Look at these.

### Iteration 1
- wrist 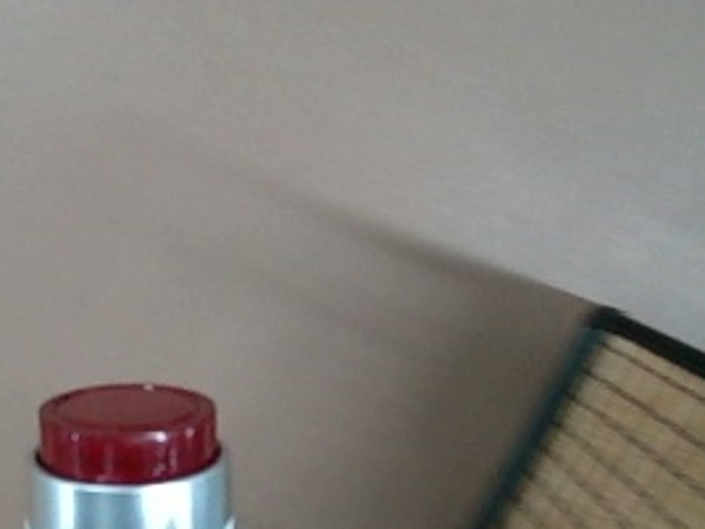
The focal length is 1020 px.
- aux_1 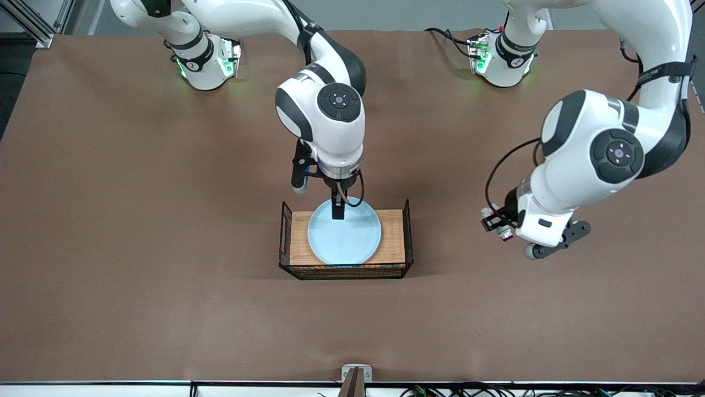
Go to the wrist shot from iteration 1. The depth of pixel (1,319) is 0.41 metres.

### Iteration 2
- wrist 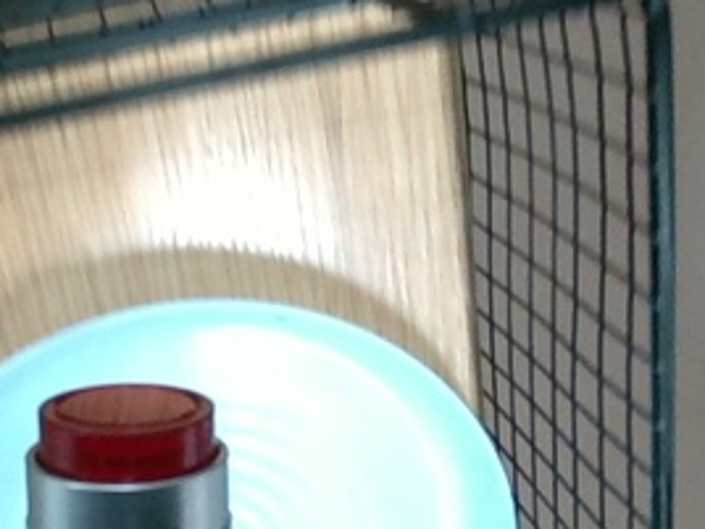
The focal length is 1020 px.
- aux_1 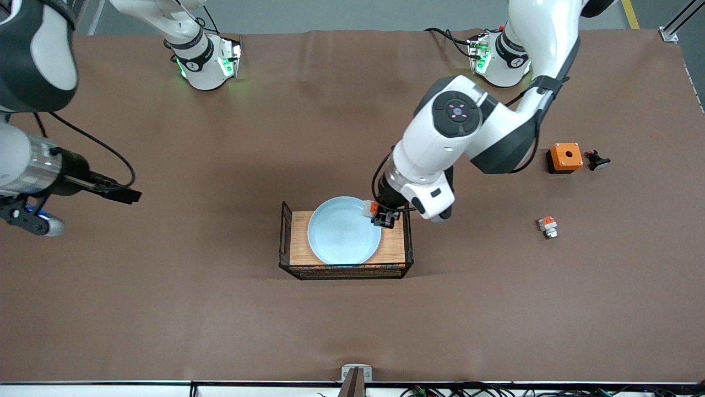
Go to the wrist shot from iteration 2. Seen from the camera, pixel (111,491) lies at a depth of 0.12 metres.

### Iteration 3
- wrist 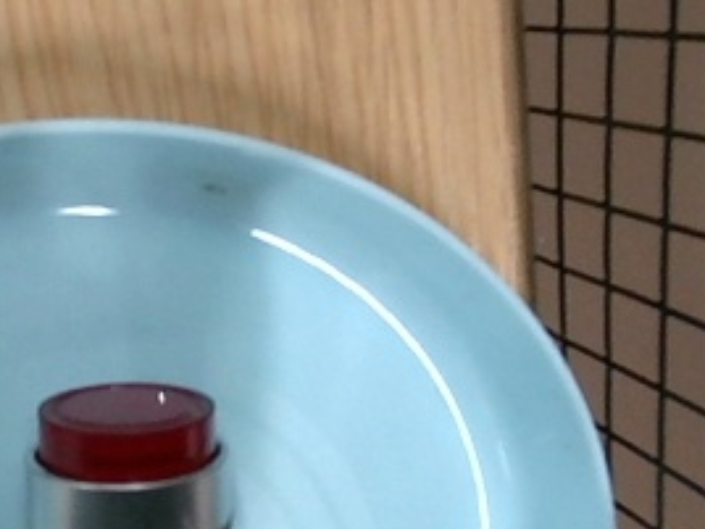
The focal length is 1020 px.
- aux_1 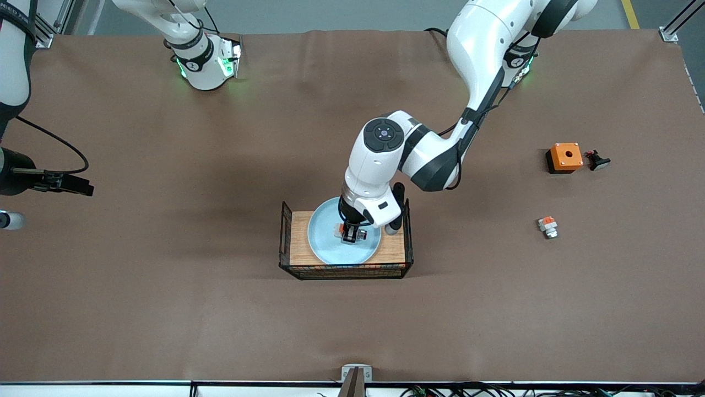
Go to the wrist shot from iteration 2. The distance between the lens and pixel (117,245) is 0.26 metres.
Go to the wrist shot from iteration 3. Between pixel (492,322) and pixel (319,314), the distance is 0.03 metres.
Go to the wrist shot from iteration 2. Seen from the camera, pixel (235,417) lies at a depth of 0.28 metres.
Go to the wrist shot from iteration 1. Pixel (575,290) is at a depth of 0.46 metres.
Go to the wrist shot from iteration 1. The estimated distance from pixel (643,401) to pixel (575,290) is 0.07 metres.
